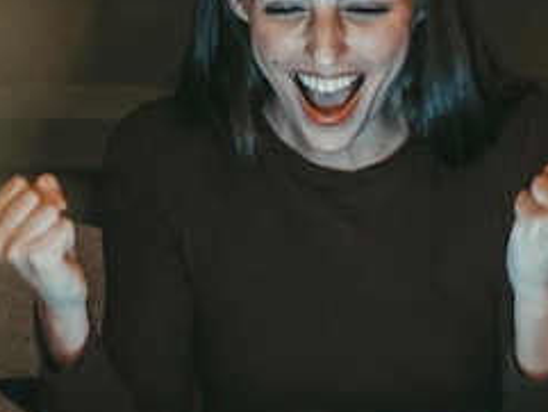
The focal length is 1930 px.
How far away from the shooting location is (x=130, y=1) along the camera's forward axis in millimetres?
2908

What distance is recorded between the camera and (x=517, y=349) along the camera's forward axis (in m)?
1.55

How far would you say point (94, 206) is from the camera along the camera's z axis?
9.46 feet

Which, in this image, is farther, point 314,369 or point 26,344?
point 26,344

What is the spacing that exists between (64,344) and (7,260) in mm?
125

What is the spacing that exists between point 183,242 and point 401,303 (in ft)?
0.71

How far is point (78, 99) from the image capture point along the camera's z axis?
2.88 m

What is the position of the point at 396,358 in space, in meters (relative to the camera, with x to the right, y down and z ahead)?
(0.11, 0.13, 1.68)

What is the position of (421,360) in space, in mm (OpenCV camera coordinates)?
(129, 135, 1678)

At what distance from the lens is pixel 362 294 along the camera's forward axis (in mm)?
1716

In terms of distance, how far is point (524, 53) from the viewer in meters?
3.20

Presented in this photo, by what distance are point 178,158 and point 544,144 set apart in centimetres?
34

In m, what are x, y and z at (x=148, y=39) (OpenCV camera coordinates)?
(-0.19, -0.25, 2.92)

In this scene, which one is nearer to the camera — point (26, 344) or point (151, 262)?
point (151, 262)

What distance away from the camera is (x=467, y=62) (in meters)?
1.73

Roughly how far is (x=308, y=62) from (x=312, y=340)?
24cm

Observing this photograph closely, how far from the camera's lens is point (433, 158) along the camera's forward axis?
5.76ft

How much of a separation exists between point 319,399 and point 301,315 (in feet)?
0.26

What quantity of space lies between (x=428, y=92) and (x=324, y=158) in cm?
12

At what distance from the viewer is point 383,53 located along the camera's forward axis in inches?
66.2
